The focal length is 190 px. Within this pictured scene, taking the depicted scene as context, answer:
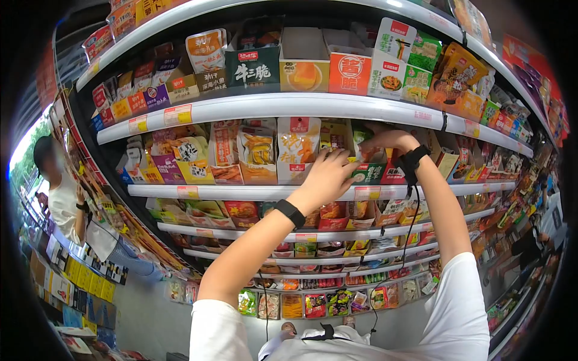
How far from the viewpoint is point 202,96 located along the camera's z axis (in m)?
0.30

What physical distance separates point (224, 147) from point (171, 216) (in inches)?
14.87

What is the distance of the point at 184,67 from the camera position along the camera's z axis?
299mm

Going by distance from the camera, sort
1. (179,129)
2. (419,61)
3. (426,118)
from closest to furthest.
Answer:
(419,61)
(426,118)
(179,129)

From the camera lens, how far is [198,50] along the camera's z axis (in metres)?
0.22

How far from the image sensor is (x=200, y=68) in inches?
10.06

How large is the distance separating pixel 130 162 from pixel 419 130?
2.973 ft

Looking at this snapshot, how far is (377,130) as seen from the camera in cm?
37.3

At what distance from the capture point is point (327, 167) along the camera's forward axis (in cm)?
35.0

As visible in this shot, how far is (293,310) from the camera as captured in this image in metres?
1.04

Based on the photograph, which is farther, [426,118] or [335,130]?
[335,130]

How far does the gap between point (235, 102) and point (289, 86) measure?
98mm

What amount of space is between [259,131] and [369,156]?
0.27 metres

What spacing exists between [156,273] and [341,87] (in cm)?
167.5

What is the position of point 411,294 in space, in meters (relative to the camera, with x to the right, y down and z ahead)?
(0.951, 0.920, 1.053)

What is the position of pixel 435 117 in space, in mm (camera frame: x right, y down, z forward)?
(284, -127, 272)

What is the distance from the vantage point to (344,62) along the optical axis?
24.1 centimetres

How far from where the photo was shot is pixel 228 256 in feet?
0.88

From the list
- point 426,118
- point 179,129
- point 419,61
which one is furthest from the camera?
point 179,129

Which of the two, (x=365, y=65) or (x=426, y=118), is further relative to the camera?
(x=426, y=118)

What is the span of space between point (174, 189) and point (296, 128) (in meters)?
0.37

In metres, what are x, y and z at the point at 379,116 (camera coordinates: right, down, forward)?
(0.150, -0.113, 0.283)
